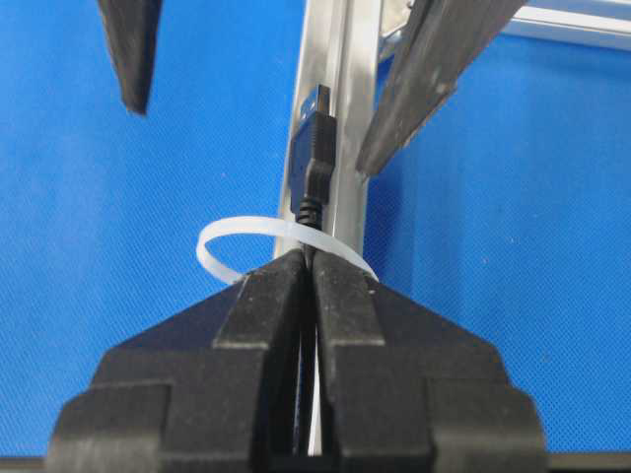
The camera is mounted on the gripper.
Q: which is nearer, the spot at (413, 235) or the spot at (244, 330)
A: The spot at (244, 330).
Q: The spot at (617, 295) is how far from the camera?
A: 244mm.
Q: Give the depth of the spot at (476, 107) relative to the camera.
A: 272mm.
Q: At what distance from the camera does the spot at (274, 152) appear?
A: 258mm.
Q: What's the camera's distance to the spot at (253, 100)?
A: 267mm.
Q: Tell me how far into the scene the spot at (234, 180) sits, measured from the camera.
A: 252mm.
